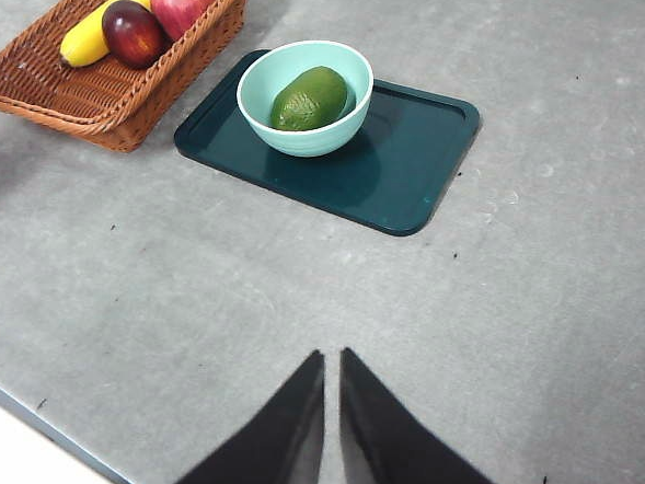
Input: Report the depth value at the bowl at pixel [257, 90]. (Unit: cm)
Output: approximately 45.9 cm
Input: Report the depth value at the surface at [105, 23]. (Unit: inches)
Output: approximately 20.3 in
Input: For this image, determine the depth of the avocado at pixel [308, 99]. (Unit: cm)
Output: approximately 44.0 cm
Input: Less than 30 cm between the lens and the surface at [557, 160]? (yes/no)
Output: no
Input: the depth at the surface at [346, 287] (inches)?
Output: approximately 15.2 in
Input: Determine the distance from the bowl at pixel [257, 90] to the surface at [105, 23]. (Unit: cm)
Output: approximately 19.1 cm
